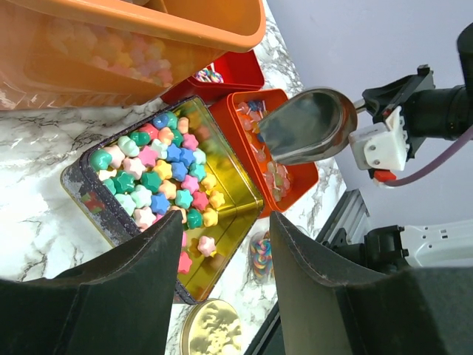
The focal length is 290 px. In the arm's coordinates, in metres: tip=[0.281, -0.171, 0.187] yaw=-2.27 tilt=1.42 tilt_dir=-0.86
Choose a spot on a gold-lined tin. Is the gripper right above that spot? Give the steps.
Gold-lined tin: pixel (212, 325)
Where the gripper would land: (88, 263)
Gap right in the picture: about 0.144 m
Gap up in the picture: about -0.046 m
Picture right, in the arm's axes = (cos(yaw), sin(yaw)) = (cos(-2.27), sin(-2.27)) = (-0.644, -0.765)
Picture up, in the arm's axes = (-sin(yaw), cos(yaw)) = (0.765, -0.644)
Move = gap right * picture right + gap up * picture up = 0.144 * (-0.644, -0.765) + (-0.046) * (0.765, -0.644) = (-0.128, -0.081) m
Goal = tip + move = (0.281, -0.171) + (-0.128, -0.081) = (0.153, -0.252) m
Length of the move = sqrt((-0.128)^2 + (-0.081)^2) = 0.151 m
Lined up (within 0.02 m)? 0.151 >= 0.02, so no
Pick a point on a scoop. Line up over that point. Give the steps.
Scoop: pixel (307, 129)
Where the gripper would land: (88, 263)
Gap right in the picture: about 0.258 m
Gap up in the picture: about 0.240 m
Picture right, in the arm's axes = (cos(yaw), sin(yaw)) = (cos(-2.27), sin(-2.27)) = (-0.644, -0.765)
Picture up, in the arm's axes = (-sin(yaw), cos(yaw)) = (0.765, -0.644)
Move = gap right * picture right + gap up * picture up = 0.258 * (-0.644, -0.765) + 0.240 * (0.765, -0.644) = (0.017, -0.352) m
Goal = tip + move = (0.281, -0.171) + (0.017, -0.352) = (0.298, -0.523) m
Length of the move = sqrt(0.017^2 + (-0.352)^2) = 0.352 m
Already lined up (within 0.02 m)? 0.352 >= 0.02, so no
